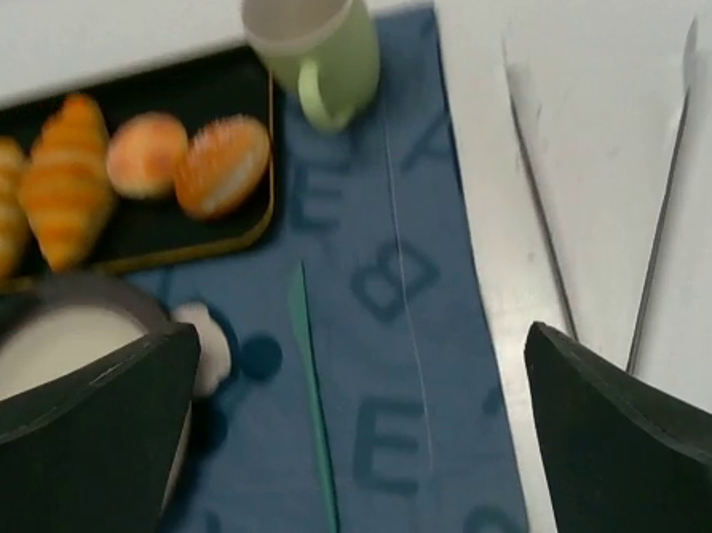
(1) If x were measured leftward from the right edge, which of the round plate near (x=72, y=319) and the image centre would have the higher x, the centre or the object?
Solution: The object
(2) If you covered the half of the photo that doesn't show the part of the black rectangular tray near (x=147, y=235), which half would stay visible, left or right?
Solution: Left
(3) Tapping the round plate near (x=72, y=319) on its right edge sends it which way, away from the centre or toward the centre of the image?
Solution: Away from the centre
